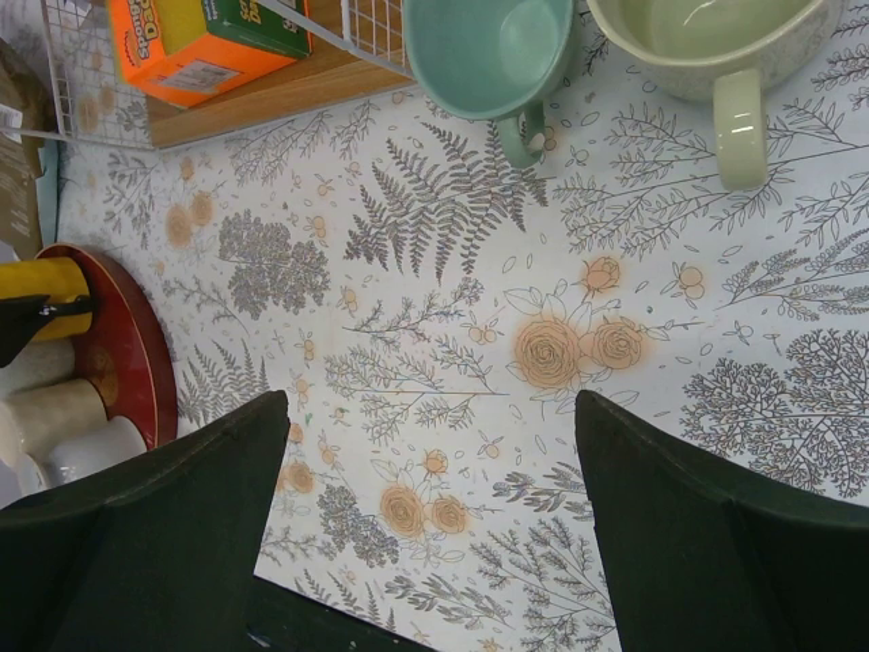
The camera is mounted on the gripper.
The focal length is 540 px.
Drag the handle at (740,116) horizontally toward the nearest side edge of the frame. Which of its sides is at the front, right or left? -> right
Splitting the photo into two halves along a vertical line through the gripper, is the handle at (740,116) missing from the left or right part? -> left
